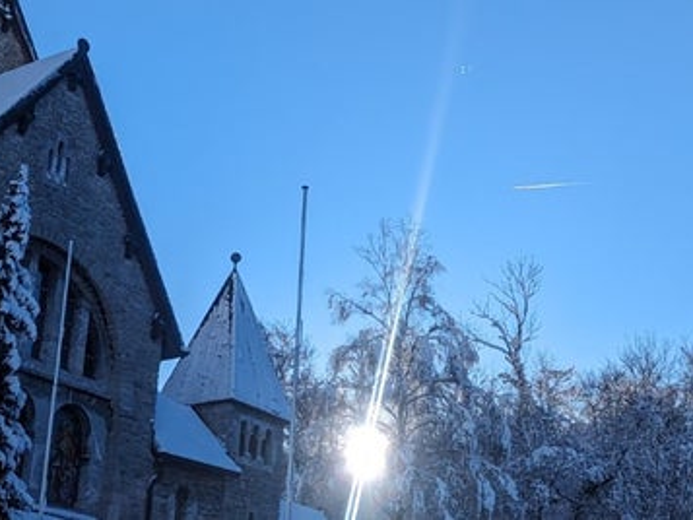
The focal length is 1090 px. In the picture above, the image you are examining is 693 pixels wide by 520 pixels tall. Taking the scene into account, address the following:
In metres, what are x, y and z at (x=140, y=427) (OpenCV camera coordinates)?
(-4.02, 3.29, 21.57)

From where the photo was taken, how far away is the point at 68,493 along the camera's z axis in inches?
787

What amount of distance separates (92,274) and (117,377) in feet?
6.74

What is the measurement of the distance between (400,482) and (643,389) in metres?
12.3

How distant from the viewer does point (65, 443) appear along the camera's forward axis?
2022 centimetres

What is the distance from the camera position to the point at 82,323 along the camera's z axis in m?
21.0

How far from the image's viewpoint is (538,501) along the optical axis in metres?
27.9

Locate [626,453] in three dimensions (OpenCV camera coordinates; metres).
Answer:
(7.70, 5.32, 29.62)

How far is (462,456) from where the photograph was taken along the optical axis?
85.2 ft

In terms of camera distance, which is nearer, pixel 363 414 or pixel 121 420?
pixel 121 420

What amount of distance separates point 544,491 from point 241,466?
7.90 metres

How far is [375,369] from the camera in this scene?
26.2 m

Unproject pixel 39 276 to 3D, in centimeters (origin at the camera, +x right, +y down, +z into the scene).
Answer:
(-561, 30, 2026)

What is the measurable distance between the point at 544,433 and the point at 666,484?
365cm

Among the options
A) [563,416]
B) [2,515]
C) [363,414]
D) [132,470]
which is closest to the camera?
[2,515]

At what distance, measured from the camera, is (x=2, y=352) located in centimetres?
1513

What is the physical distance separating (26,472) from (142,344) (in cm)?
405

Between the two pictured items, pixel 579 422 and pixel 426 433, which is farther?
pixel 579 422

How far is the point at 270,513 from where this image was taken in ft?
87.0

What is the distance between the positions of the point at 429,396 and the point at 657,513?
7754mm

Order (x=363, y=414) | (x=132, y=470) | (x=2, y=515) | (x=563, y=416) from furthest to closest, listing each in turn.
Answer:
(x=563, y=416), (x=363, y=414), (x=132, y=470), (x=2, y=515)

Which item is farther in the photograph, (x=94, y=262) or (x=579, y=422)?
(x=579, y=422)

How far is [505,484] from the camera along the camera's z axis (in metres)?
25.8
